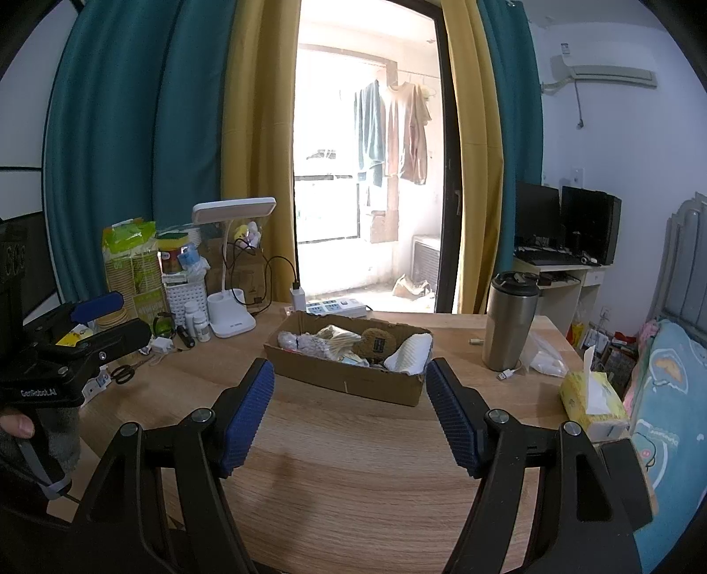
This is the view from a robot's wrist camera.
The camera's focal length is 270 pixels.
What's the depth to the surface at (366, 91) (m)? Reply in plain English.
Looks like 1.469m.
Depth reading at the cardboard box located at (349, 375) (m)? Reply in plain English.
0.379m from the camera.
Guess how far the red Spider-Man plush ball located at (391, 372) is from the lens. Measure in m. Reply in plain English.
I can't find the red Spider-Man plush ball in this picture.
